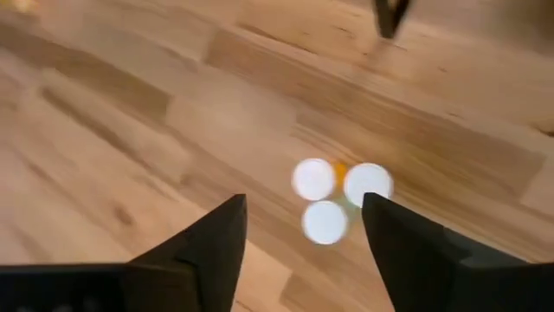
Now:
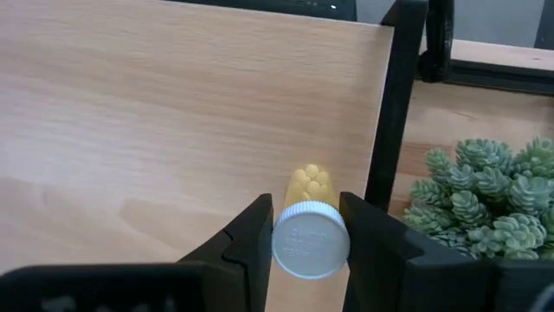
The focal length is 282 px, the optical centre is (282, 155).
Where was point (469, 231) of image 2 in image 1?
out of view
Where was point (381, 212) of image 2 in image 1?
on the gripper
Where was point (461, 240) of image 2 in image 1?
out of view
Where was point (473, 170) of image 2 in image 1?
out of view
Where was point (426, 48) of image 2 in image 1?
out of view
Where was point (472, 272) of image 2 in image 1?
on the gripper
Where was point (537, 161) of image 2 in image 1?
out of view
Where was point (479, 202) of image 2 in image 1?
out of view
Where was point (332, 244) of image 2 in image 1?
moved
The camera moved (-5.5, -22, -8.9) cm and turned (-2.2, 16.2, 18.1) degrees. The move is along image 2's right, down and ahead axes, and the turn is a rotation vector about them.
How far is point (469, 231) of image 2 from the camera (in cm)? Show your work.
Match in image 1: out of view, so can't triangulate
Estimated depth ≈ 18.3 cm
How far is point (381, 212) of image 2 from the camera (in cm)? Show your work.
Match in image 1: it moves with the camera, so can't triangulate
Estimated depth ≈ 8.6 cm
